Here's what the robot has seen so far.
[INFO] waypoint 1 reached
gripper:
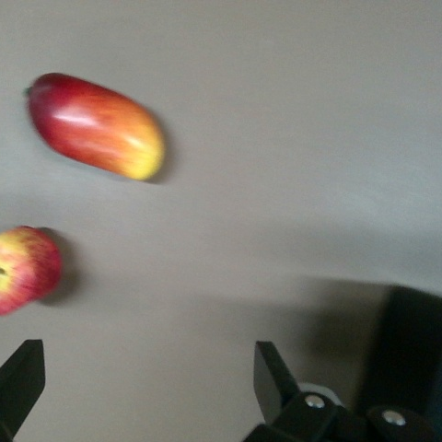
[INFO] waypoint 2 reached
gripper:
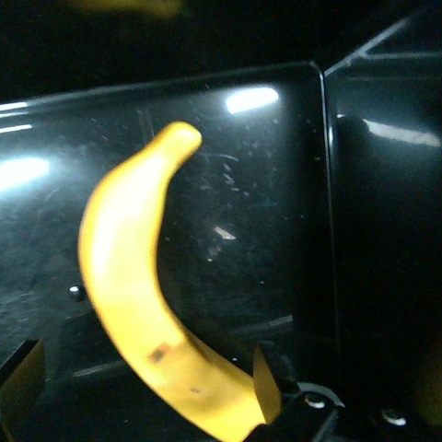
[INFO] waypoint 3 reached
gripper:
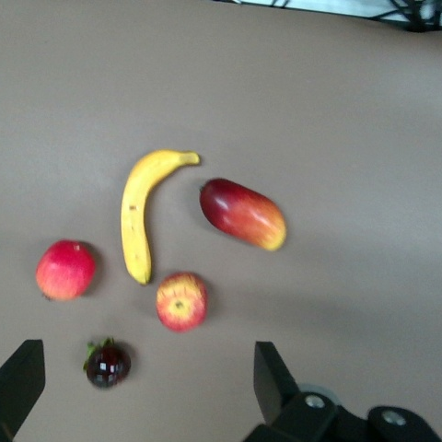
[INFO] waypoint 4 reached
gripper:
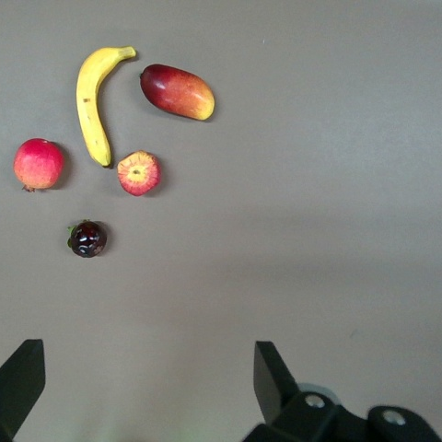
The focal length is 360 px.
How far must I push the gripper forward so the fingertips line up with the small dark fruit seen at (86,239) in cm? 41.6
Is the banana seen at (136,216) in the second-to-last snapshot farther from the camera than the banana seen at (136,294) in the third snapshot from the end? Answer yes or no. yes
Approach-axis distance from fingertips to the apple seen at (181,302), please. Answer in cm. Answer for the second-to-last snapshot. 27.5
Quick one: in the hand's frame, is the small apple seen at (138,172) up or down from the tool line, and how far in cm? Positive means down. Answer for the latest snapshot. -10.8
